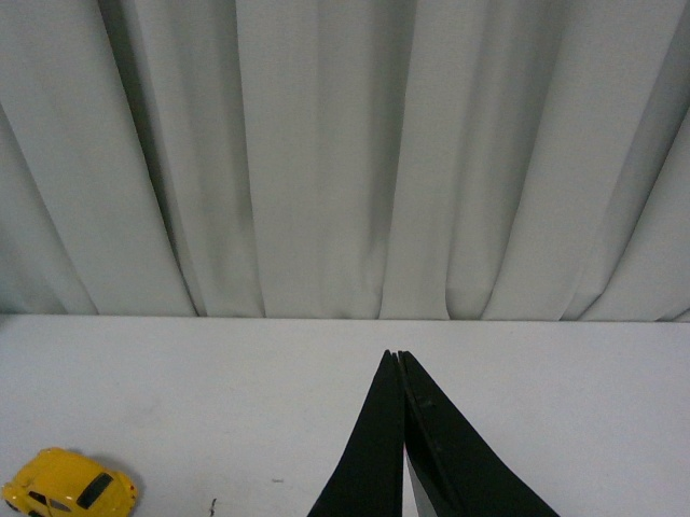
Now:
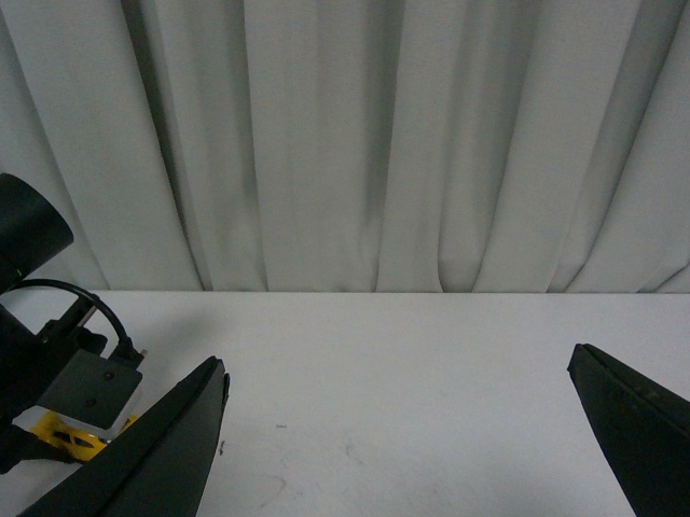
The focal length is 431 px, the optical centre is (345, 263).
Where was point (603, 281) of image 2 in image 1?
[621, 309]
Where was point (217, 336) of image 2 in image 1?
[210, 369]
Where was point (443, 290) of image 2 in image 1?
[450, 317]
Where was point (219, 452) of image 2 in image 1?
[210, 513]
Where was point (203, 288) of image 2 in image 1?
[196, 313]
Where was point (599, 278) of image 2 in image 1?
[618, 306]
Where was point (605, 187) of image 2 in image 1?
[629, 215]
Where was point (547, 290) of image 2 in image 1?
[560, 318]
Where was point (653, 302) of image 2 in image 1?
[674, 331]
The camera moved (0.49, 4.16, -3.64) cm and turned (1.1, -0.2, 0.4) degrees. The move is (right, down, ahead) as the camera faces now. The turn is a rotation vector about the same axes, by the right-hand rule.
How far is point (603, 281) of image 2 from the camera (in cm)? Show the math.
Same point in image 1: (621, 309)
Lens distortion: small
Corrected for the turn = (621, 309) rotated by (-1.1, 0.2, -0.4) degrees = (624, 316)
Parallax in y = 316 - 281 = 35 px
Pixels from centre = 316 - 263 = 53 px
Depth = (focal length * move down - pixels from centre * move ahead) / parallax = (431 * 4.16 - 53 * (-3.64)) / 35 = (1792.96 - (-192.92)) / 35 = 1985.88 / 35 = 56.7 cm
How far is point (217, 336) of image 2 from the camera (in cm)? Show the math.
Same point in image 1: (210, 369)
Lens distortion: small
Corrected for the turn = (210, 369) rotated by (-1.1, 0.2, -0.4) degrees = (212, 379)
Parallax in y = 379 - 336 = 43 px
Pixels from centre = 379 - 263 = 116 px
Depth = (focal length * move down - pixels from centre * move ahead) / parallax = (431 * 4.16 - 116 * (-3.64)) / 43 = (1792.96 - (-422.24)) / 43 = 2215.2 / 43 = 51.5 cm
